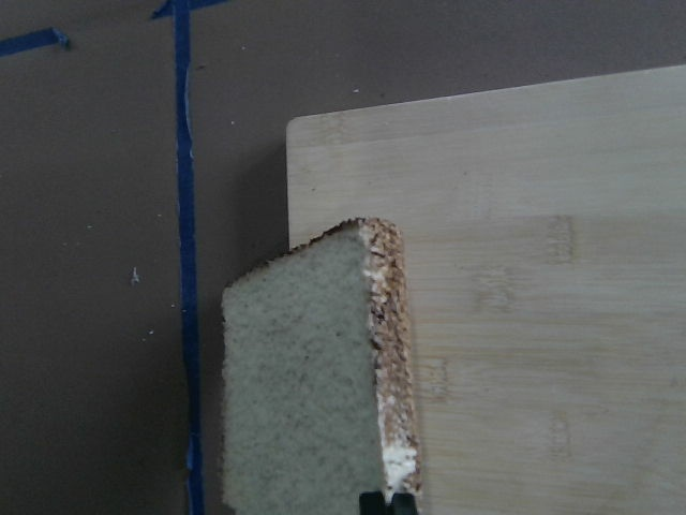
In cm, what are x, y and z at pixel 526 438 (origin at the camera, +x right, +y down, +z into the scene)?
(7.3, 7.2, 19.7)

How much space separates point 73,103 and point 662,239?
0.31m

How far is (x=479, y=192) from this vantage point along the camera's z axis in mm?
209

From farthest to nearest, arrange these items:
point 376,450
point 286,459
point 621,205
point 621,205, point 286,459, point 376,450

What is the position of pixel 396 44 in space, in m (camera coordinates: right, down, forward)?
(0.025, -0.102, 0.239)

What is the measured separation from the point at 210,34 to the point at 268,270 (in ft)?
0.49

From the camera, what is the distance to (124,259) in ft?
0.91

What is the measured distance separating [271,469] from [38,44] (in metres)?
0.28

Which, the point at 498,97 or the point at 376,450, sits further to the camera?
the point at 498,97

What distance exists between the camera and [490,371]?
0.20 m

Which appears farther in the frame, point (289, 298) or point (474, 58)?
point (474, 58)

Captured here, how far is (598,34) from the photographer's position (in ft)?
0.68

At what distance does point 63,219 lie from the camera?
0.936 feet

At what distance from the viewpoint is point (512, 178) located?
0.676ft

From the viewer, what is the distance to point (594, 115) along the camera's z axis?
0.20 metres

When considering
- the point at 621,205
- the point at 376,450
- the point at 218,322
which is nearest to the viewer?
the point at 376,450

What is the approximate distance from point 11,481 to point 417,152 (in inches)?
11.63

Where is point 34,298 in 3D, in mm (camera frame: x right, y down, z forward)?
(-181, 25, 289)

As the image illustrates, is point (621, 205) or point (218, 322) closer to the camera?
point (621, 205)

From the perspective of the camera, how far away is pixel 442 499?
0.668 ft

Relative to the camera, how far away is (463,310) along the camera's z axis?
204 millimetres

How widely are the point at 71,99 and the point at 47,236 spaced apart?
8.1cm

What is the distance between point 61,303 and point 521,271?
0.25m
